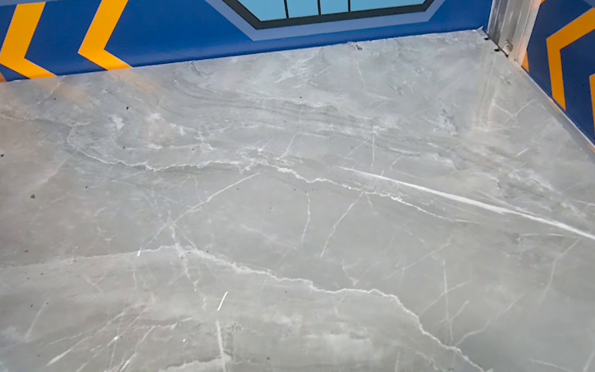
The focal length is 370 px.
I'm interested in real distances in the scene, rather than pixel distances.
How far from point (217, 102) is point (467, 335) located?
0.964ft

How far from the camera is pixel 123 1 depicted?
0.453 m

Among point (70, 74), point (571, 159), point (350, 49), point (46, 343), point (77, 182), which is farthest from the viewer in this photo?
point (70, 74)

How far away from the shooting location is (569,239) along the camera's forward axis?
0.213 meters

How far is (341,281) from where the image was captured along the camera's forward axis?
0.714 ft

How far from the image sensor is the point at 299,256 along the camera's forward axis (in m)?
0.236

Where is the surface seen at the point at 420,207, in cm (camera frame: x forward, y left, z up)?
(25.0, -8.6, -1.4)

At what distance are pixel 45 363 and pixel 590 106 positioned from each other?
482mm

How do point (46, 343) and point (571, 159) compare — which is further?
point (571, 159)

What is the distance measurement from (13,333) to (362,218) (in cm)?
20.9

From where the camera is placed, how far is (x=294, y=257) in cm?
23.6

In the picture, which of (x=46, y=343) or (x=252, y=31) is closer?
(x=46, y=343)

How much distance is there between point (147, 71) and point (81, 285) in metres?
0.255

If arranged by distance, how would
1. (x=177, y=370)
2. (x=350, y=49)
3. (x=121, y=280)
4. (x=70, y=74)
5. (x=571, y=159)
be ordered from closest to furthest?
(x=177, y=370) → (x=121, y=280) → (x=571, y=159) → (x=350, y=49) → (x=70, y=74)

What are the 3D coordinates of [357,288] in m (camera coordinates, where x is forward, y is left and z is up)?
(0.212, -0.036, -0.057)

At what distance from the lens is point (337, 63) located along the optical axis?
1.345 ft

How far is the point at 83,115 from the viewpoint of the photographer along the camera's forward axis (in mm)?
390

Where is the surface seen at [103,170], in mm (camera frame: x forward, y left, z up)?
(325, 148, 8)

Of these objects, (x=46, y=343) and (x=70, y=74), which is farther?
(x=70, y=74)

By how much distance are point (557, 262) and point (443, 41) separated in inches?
11.57

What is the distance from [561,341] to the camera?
0.170m

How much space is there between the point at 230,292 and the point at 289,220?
60 mm

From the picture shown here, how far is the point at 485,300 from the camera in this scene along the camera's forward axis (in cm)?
19.3
